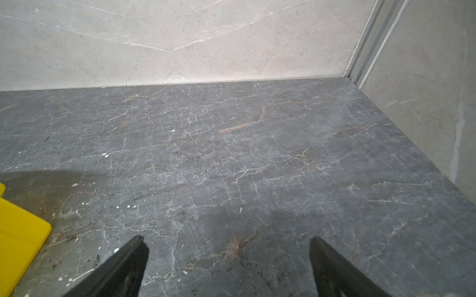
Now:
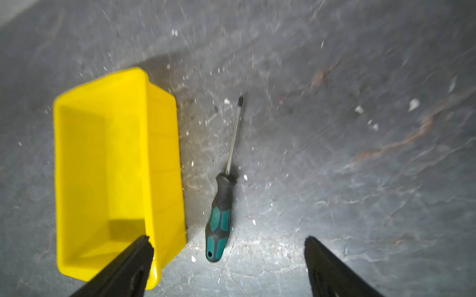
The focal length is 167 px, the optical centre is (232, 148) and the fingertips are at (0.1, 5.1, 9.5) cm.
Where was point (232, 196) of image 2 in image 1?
out of view
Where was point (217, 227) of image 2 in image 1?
out of view
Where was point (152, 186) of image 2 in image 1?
out of view
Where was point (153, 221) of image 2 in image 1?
out of view
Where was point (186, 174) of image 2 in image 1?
out of view
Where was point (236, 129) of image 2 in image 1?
out of view
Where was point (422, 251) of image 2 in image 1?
out of view
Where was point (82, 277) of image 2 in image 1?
out of view
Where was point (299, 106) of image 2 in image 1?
[206, 285]
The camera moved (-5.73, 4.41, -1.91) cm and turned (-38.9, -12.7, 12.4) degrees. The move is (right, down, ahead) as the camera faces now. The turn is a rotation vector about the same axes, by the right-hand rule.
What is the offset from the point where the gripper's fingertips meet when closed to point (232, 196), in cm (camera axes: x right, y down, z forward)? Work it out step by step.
Match in image 1: out of view, so can't triangulate
Depth by eye ≈ 23.8 cm
Right of the camera ≈ 0.0 cm
Down from the camera ≈ 6.3 cm
From the fingertips = (right, down, depth) - fingertips = (0.0, 6.3, 23.8) - (0.1, 5.1, 9.5) = (-0.1, 1.2, 14.3) cm
Between the fingers? no
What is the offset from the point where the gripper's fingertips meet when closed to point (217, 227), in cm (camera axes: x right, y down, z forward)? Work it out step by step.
Match in image 1: out of view, so can't triangulate
Depth by eye ≈ 21.1 cm
Right of the camera ≈ -1.9 cm
Down from the camera ≈ 9.4 cm
From the fingertips = (right, down, depth) - fingertips = (-1.9, 9.4, 21.1) - (0.1, 5.1, 9.5) = (-2.0, 4.3, 11.6) cm
Between the fingers? no
